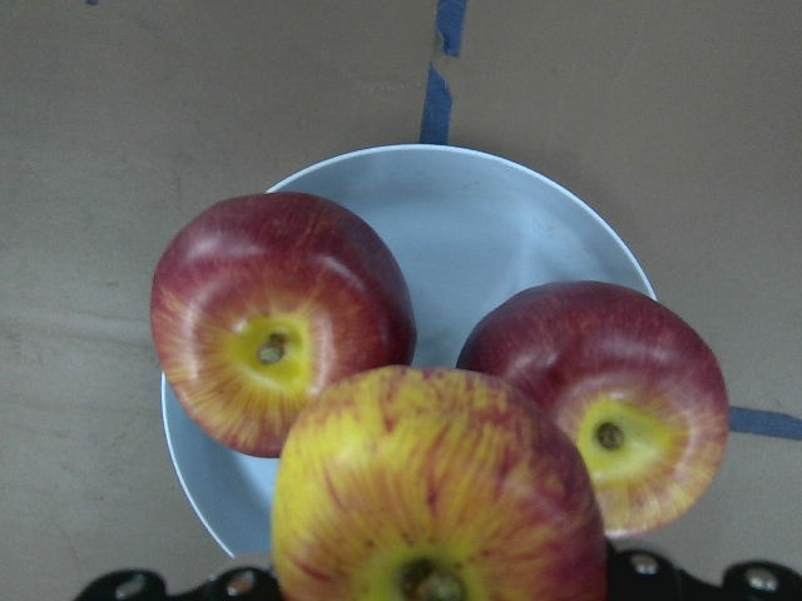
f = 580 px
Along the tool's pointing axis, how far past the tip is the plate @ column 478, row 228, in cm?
about 5.4 cm
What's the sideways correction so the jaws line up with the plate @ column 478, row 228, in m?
0.014 m right
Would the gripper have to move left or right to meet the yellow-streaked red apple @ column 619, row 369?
right
